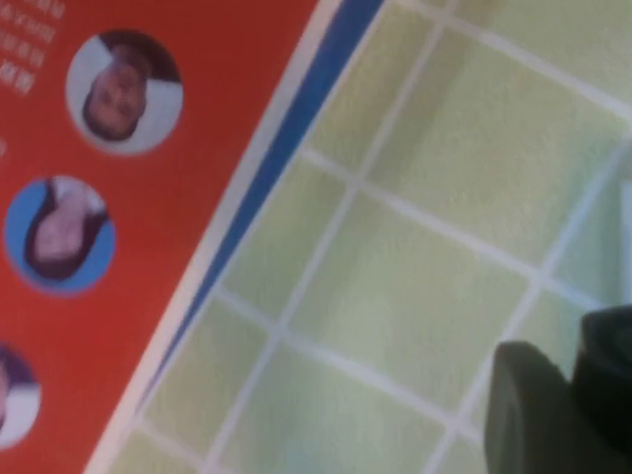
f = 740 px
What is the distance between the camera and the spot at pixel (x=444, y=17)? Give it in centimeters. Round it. Roughly 17 cm.
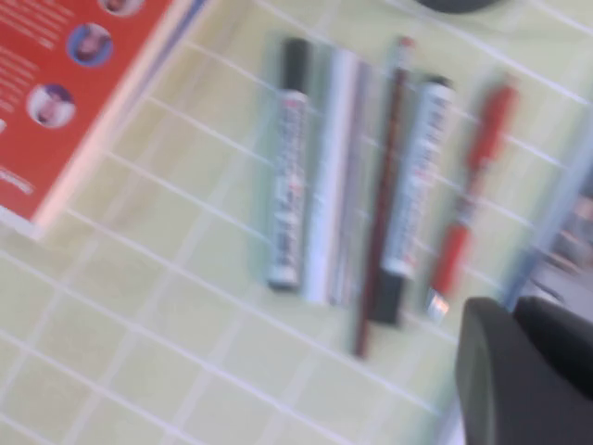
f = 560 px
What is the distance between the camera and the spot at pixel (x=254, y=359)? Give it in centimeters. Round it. Roughly 32 cm.
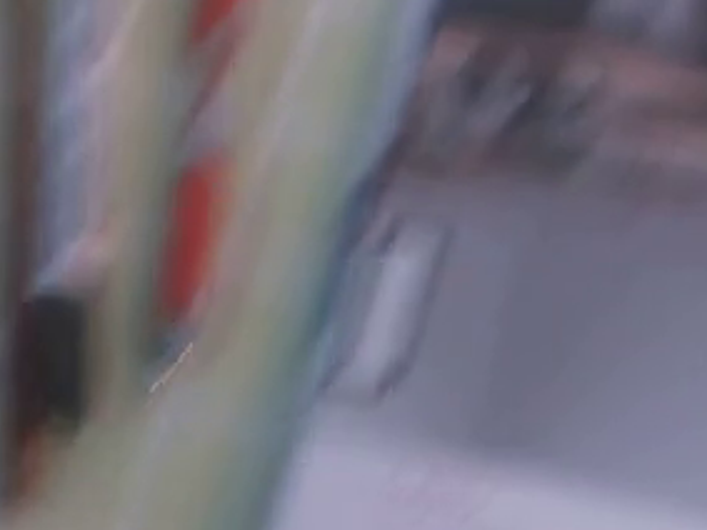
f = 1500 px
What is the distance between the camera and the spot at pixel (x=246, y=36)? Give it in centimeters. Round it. Roughly 41 cm.
